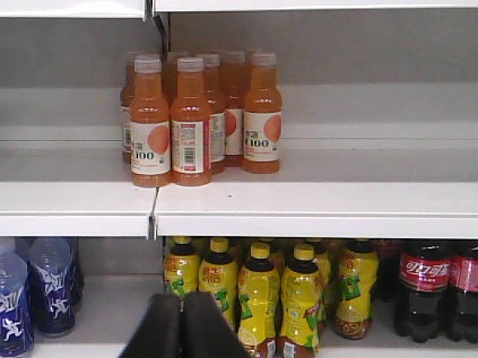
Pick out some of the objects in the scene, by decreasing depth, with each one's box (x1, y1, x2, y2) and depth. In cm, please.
cola bottle: [394, 239, 451, 342], 93.5 cm
orange juice bottle: [220, 51, 247, 167], 93.5 cm
orange juice bottle: [242, 52, 283, 174], 90.9 cm
orange juice bottle: [199, 53, 226, 174], 89.3 cm
orange juice bottle: [171, 58, 211, 186], 85.2 cm
orange juice bottle: [130, 55, 171, 187], 84.8 cm

